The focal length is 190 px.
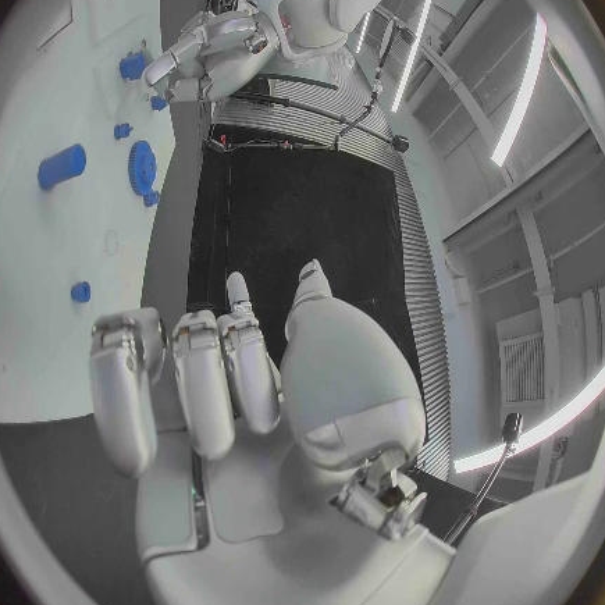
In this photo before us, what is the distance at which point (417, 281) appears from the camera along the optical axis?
144.9 cm

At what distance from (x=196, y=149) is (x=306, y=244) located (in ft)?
2.188

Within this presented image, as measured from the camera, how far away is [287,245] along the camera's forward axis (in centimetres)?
95.8

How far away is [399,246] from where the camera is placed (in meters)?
1.323

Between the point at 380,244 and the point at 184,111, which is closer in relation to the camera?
the point at 184,111

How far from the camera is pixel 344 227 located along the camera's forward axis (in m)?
1.109

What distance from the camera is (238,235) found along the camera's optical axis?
86.2 centimetres

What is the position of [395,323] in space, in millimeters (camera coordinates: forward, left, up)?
(1265, -673, -126)

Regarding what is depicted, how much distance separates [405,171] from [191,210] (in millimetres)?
2025

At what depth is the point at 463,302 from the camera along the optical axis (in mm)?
1703

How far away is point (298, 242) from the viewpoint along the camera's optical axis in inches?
38.77

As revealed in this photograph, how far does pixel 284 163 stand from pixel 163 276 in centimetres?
91.0

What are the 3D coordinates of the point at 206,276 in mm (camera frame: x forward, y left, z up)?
(794, 441, 94)

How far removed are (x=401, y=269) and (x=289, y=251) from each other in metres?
0.897

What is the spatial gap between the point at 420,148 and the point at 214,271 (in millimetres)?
2921

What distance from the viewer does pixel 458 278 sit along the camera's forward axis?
1718 millimetres

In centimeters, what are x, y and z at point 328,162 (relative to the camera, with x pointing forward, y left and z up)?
(108.3, -17.6, 73.0)

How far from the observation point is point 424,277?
4.926 ft

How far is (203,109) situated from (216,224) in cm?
44.6

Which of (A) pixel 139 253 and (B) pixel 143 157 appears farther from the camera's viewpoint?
(A) pixel 139 253

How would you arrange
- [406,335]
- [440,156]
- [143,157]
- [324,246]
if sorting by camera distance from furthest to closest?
[440,156] → [406,335] → [324,246] → [143,157]

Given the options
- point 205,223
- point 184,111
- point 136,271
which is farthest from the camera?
point 205,223

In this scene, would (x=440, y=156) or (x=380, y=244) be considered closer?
(x=380, y=244)
